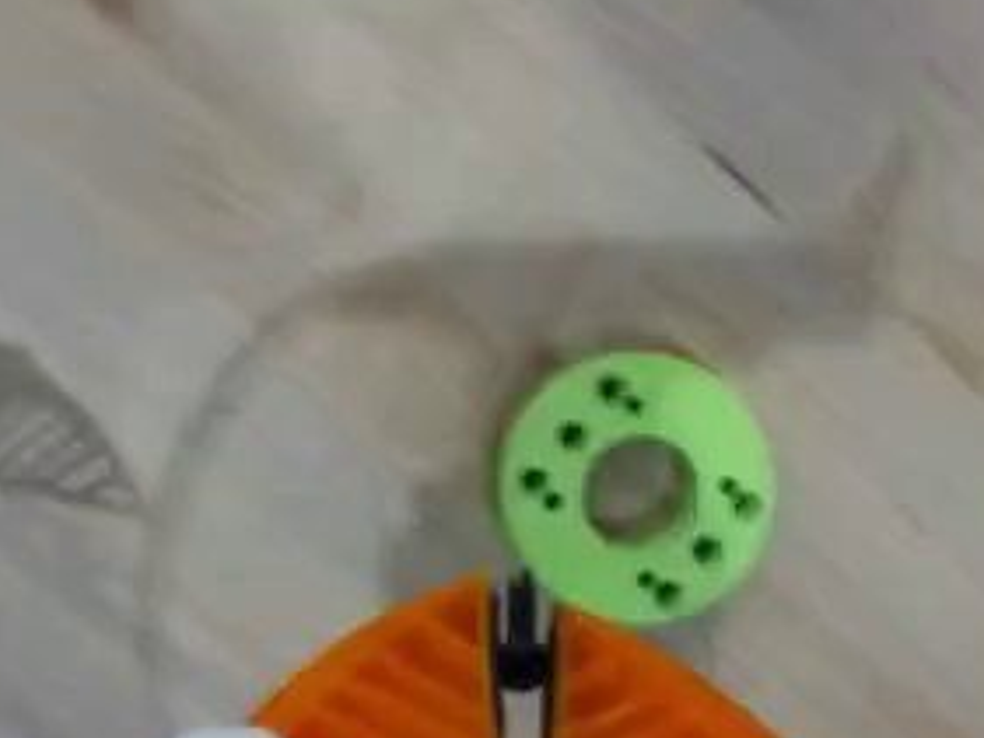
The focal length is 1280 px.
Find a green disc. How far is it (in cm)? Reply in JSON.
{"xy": [635, 403], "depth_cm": 40.8}
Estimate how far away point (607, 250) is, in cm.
41.2
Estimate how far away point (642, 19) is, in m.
0.40
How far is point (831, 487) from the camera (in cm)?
43.3
